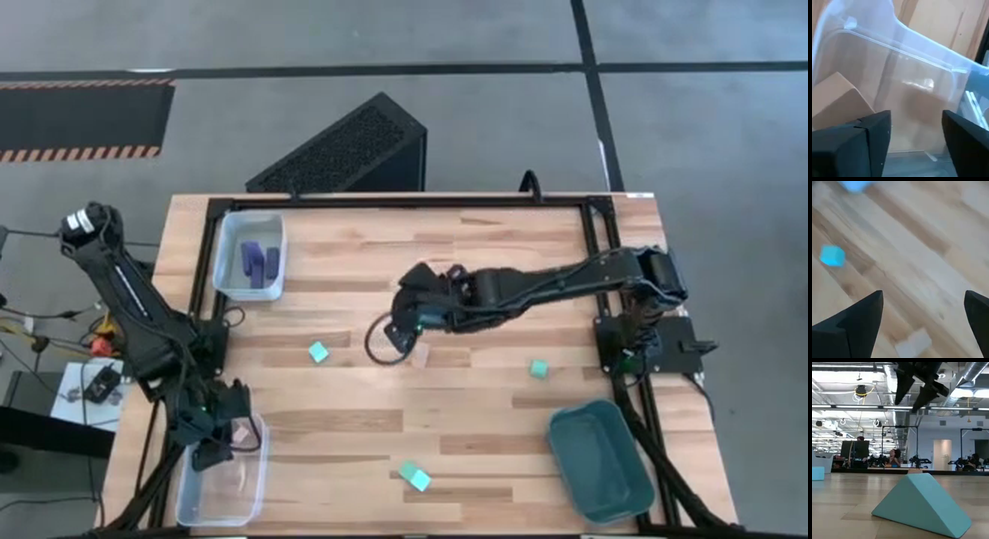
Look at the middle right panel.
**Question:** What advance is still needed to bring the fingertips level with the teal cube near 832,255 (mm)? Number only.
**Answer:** 189

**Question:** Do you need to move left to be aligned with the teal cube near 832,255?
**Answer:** yes

